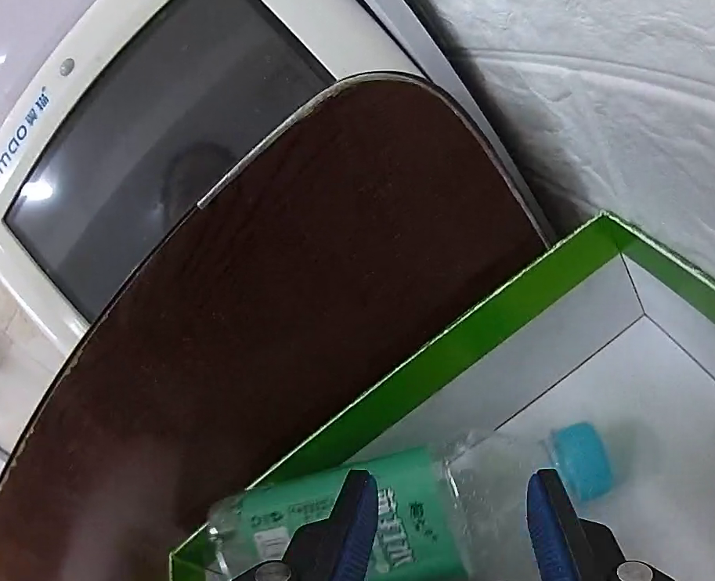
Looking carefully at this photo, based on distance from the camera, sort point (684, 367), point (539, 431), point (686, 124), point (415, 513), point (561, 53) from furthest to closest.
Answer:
point (539, 431) > point (684, 367) > point (415, 513) > point (561, 53) > point (686, 124)

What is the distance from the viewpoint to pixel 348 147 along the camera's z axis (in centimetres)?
15.6

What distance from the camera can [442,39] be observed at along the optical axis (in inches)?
7.60

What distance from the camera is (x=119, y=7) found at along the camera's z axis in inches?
6.68

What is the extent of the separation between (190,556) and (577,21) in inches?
10.96

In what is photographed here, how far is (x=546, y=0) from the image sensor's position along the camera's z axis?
4.14 inches

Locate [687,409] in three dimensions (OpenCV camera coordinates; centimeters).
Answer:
(13.1, 4.5, 15.6)

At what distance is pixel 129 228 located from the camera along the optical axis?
201 millimetres

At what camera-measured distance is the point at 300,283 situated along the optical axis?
17.6 cm

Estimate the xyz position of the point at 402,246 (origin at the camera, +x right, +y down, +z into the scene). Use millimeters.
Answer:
(16, -16, 175)

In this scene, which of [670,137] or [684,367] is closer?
[670,137]

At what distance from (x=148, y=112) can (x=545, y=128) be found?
0.537ft

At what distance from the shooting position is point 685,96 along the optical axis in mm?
81

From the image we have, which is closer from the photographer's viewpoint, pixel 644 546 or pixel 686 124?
pixel 686 124

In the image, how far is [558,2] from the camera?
0.331ft

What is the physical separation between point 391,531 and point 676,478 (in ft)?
0.36

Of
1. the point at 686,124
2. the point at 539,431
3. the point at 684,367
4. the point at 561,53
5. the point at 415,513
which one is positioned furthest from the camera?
the point at 539,431

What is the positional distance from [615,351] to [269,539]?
169 millimetres

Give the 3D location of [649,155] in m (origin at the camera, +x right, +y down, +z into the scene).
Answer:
(0.079, -0.041, 0.114)

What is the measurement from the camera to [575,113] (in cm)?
13.9

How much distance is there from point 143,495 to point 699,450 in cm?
25.3

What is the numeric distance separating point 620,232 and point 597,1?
9.9 cm

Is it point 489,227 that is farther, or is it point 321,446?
point 321,446
